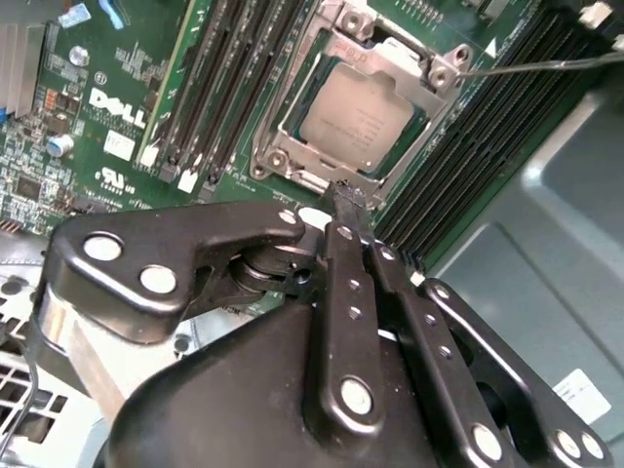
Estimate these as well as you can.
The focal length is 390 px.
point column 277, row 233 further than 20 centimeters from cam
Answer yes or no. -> no
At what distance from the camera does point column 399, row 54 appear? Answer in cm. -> approximately 15.7 centimeters
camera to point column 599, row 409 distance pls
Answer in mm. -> approximately 126 millimeters
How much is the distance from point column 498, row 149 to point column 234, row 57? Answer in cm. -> approximately 13.6 centimeters
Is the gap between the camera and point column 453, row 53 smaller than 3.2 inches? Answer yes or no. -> no
